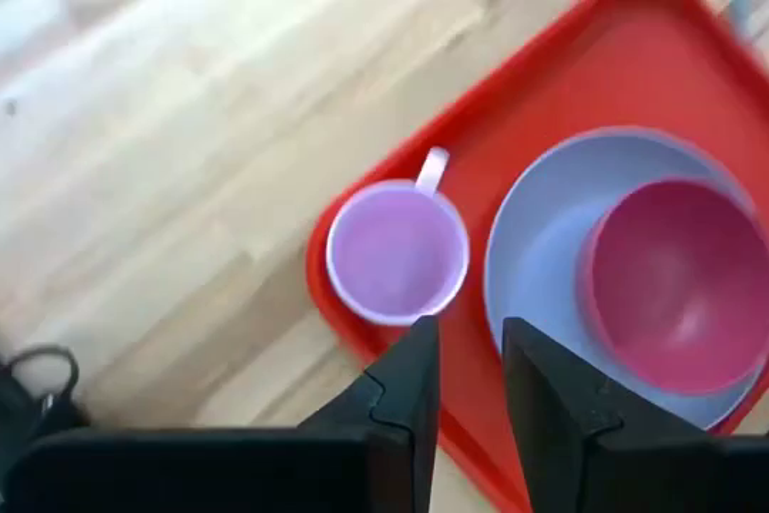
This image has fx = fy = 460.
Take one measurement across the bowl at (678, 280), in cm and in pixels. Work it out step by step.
Actual span ≈ 15.1 cm
Opposite edges: (608, 210), (761, 364)
Span in pixels = sqrt((761 - 608)^2 + (364 - 210)^2) = 217 px
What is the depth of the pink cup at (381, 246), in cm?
27.7
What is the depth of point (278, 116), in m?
0.372
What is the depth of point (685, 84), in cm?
44.0
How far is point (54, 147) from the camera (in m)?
0.341
